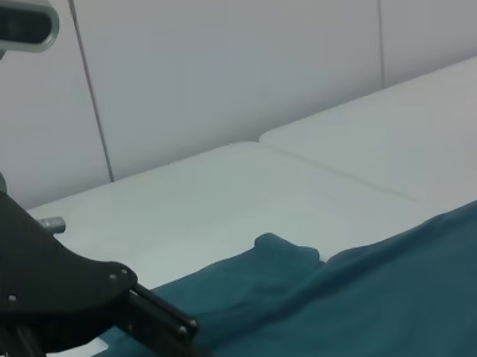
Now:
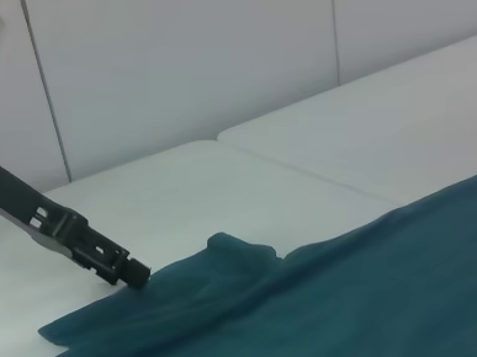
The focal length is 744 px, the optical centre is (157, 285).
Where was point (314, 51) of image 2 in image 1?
[360, 52]
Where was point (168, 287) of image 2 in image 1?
[209, 288]
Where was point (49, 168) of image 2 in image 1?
[90, 166]
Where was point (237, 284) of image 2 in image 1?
[278, 287]
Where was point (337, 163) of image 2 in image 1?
[381, 166]
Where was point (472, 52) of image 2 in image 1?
out of view
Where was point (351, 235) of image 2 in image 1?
[395, 240]
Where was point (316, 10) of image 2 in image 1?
[362, 12]
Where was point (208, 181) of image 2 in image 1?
[250, 183]
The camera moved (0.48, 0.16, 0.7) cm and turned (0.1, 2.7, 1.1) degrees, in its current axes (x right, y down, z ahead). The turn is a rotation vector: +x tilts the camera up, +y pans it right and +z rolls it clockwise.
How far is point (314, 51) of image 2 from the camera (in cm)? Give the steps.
Match in image 1: (360, 52)
Lens distortion: small
With the camera's turn undone = (360, 52) rotated by (-0.1, -2.7, -1.1) degrees = (318, 53)
Shift in x = 318 - 314 = 4 px, too small to triangulate
Depth: about 95.9 cm
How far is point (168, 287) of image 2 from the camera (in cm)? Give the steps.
Match in image 1: (209, 288)
Lens distortion: small
With the camera's turn undone = (209, 288) rotated by (-0.1, -2.7, -1.1) degrees = (174, 289)
Shift in x = 174 - 168 = 6 px, too small to triangulate
Depth: about 58.6 cm
